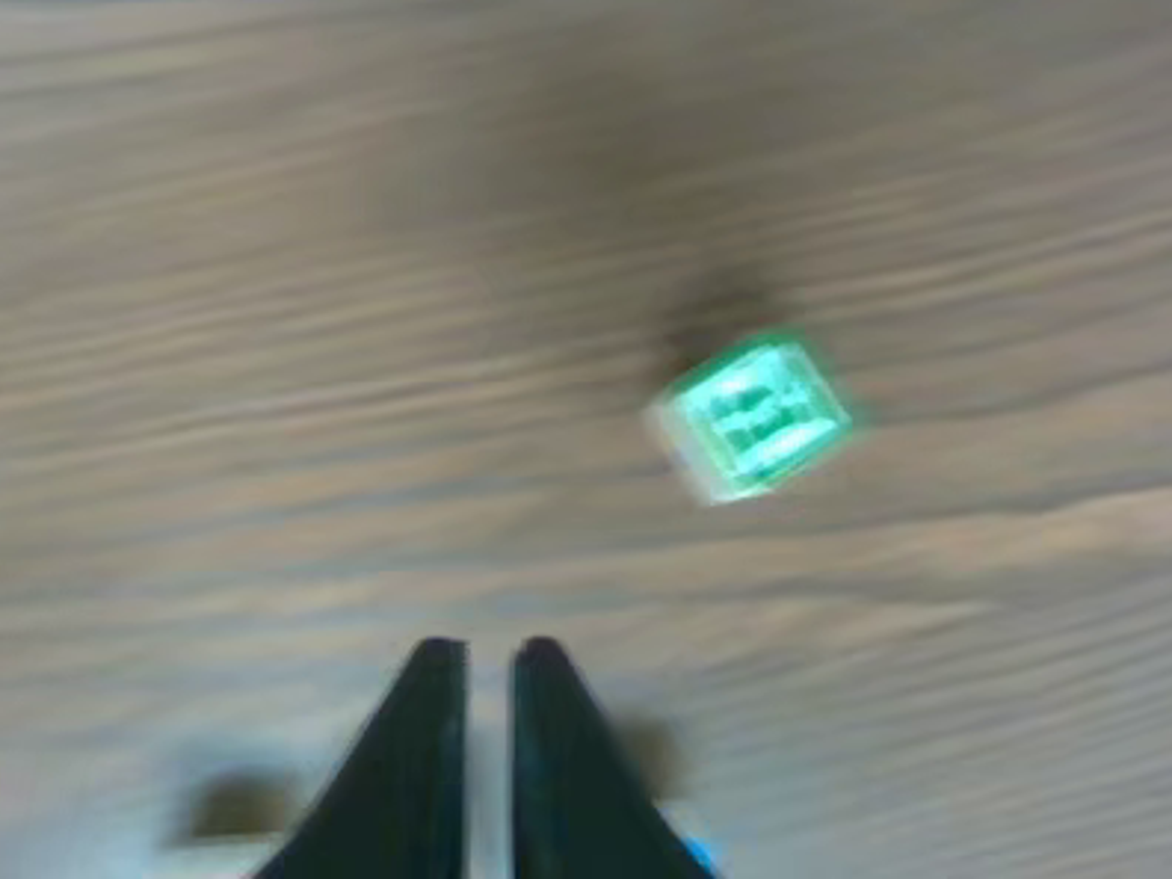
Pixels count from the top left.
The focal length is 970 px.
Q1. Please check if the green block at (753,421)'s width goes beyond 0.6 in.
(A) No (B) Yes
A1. B

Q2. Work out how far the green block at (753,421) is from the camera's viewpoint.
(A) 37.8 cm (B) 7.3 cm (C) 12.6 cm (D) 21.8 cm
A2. D

